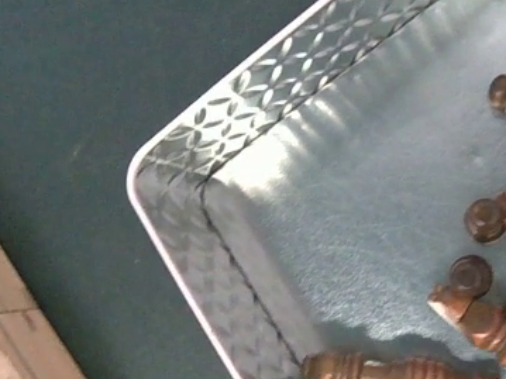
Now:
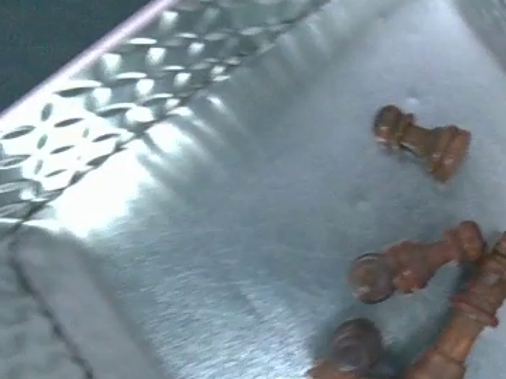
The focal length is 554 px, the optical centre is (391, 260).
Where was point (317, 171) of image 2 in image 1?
[440, 132]
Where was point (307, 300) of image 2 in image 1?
[430, 241]
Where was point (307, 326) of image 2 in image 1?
[429, 261]
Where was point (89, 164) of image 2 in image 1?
[258, 130]
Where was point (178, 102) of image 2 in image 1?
[328, 78]
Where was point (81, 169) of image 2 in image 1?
[251, 135]
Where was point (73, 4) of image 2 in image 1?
[248, 4]
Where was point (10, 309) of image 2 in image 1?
[203, 240]
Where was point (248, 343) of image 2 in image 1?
[380, 274]
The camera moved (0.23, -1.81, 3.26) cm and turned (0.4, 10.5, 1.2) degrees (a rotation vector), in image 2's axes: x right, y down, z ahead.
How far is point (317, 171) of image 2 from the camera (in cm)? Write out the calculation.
Match in image 1: (440, 132)
Lens distortion: small
Corrected for the turn = (440, 132) rotated by (-0.4, -10.5, -1.2) degrees = (336, 136)
Disparity in y = 136 - 171 = -35 px
Pixels from centre = 136 - 260 = -124 px
Depth = (focal length * move down - pixels from centre * move ahead) / disparity = (554 * (-1.81) - (-124) * 3.26) / (-35) = (-1002.74 - (-404.24)) / (-35) = -598.5 / (-35) = 17.1 cm
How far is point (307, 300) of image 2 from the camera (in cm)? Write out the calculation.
Match in image 1: (430, 241)
Lens distortion: small
Corrected for the turn = (430, 241) rotated by (-0.4, -10.5, -1.2) degrees = (328, 245)
Disparity in y = 245 - 300 = -55 px
Pixels from centre = 245 - 260 = -15 px
Depth = (focal length * move down - pixels from centre * move ahead) / disparity = (554 * (-1.81) - (-15) * 3.26) / (-55) = (-1002.74 - (-48.9)) / (-55) = -953.84 / (-55) = 17.3 cm
